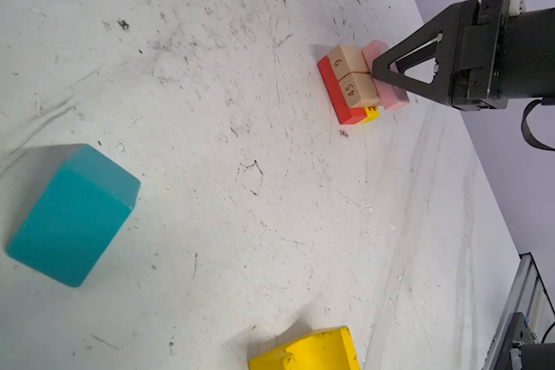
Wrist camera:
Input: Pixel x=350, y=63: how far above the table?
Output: 3.0 cm
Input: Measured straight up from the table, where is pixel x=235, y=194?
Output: 0.0 cm
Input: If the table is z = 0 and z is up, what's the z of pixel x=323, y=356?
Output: 1.7 cm
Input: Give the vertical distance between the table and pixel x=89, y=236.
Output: 1.6 cm
